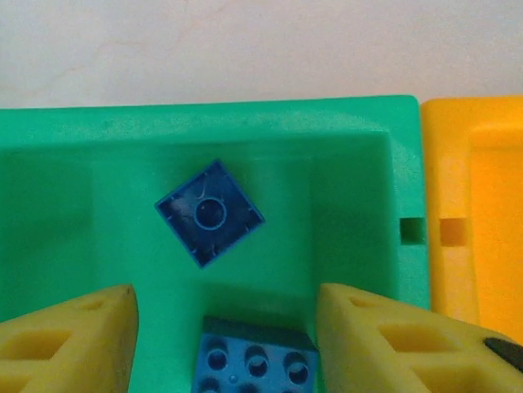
What's the straight-line gap from fingertip to the blue brick at pixel (256, 362)? It measures 7.1 cm.
